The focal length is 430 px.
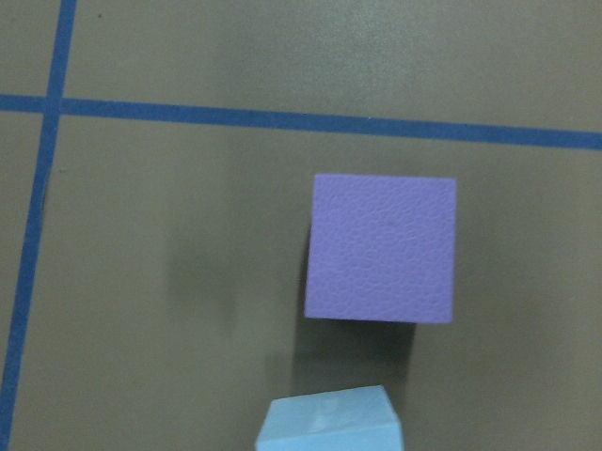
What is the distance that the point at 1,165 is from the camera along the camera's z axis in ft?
0.833

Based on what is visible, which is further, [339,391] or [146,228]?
[146,228]

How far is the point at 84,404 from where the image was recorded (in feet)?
0.785

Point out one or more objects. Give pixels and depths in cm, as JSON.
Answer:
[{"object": "purple block", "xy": [381, 248], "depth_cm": 18.3}]

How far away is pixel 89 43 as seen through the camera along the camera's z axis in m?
0.260

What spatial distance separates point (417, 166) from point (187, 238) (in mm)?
137

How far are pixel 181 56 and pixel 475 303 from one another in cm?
22.1

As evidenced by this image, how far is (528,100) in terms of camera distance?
249 mm

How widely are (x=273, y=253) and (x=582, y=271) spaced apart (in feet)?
0.563

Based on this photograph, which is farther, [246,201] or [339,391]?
[246,201]

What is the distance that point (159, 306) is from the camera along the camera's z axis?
243mm

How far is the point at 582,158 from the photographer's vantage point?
0.245 m

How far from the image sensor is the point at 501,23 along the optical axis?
254 millimetres

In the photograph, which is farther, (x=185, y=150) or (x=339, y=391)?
(x=185, y=150)

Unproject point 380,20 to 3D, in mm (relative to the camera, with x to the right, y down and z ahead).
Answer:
(47, -120, 256)

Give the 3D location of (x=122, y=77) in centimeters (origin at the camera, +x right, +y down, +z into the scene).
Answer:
(-10.6, -8.7, 25.7)

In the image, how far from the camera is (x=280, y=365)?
0.783 feet

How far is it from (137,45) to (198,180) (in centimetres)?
9.1
